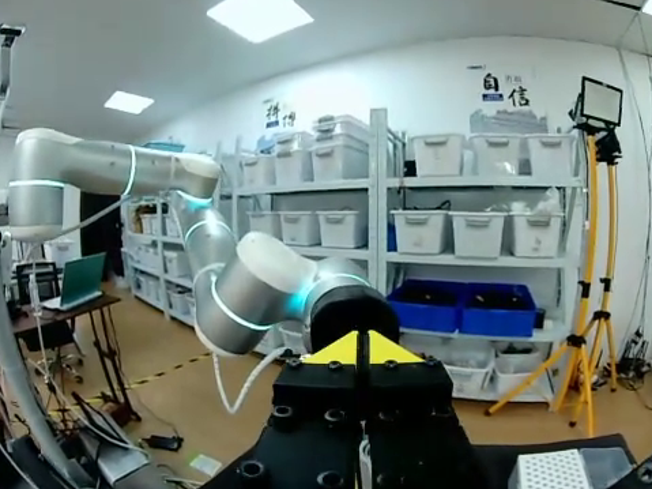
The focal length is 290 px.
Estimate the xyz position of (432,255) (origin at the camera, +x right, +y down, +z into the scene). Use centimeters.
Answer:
(55.8, 6.1, 144.5)

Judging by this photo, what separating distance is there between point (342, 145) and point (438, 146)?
590mm

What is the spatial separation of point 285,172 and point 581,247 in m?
1.875

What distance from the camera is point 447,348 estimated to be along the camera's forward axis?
1661 millimetres

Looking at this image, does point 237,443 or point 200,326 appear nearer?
point 200,326

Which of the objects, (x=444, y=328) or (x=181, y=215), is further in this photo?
(x=444, y=328)

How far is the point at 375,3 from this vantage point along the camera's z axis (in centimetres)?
144.9

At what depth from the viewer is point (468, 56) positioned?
1.660 meters

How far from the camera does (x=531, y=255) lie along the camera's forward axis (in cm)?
116.4

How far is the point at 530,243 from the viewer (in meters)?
1.152

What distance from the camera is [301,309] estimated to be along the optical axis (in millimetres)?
372

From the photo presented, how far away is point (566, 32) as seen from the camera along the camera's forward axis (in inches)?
43.66

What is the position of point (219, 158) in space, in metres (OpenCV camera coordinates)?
(-0.905, -0.697, 2.219)

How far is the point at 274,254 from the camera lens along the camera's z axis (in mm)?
354

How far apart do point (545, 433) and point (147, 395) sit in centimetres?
244.0

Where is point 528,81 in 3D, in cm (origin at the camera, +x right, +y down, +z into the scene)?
(144.7, -119.8, 145.4)

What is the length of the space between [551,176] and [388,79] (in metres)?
1.509

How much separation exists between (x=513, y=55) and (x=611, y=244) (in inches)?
61.44

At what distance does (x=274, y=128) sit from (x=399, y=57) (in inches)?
52.81

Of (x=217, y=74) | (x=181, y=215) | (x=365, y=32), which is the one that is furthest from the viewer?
(x=217, y=74)

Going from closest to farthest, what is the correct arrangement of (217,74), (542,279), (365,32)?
1. (542,279)
2. (365,32)
3. (217,74)

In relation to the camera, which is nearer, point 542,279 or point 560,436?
point 560,436

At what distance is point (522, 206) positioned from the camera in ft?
3.785
